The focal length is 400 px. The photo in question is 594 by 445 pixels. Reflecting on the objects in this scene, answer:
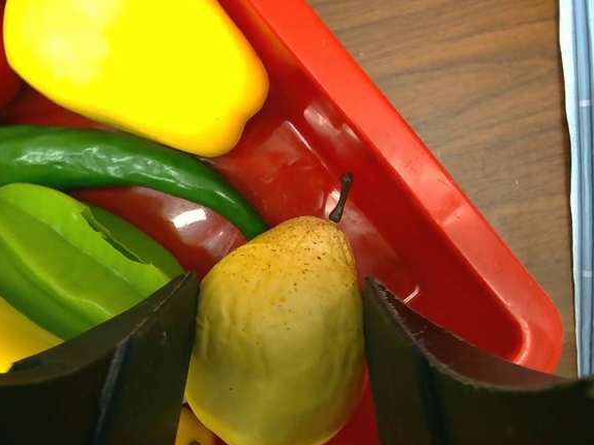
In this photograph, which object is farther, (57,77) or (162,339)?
(57,77)

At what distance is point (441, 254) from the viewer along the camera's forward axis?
133mm

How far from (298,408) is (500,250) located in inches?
2.93

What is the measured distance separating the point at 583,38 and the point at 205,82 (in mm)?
180

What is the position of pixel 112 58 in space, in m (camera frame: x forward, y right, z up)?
(0.127, -0.058, 0.052)

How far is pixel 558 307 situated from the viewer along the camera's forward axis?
0.198 m

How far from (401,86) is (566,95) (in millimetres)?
80

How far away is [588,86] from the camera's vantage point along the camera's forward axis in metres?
0.188

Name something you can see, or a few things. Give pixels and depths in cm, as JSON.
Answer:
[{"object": "red tray", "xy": [420, 205], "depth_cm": 12.0}, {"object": "green chilli", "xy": [99, 164], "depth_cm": 16.4}, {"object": "yellow pear", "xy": [275, 360], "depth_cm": 10.9}, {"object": "yellow pepper", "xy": [130, 55], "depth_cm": 12.7}]

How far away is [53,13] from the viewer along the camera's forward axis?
0.399ft

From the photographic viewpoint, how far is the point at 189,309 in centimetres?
11.5

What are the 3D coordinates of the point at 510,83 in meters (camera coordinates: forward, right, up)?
(0.192, 0.104, 0.068)

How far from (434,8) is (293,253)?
0.478 ft

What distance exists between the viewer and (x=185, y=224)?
0.191 m

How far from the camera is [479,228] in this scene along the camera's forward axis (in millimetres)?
119

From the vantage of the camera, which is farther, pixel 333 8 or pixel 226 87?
pixel 333 8

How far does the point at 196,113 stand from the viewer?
0.456 feet

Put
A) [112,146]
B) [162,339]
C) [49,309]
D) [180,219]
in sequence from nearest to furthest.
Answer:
[162,339]
[49,309]
[112,146]
[180,219]
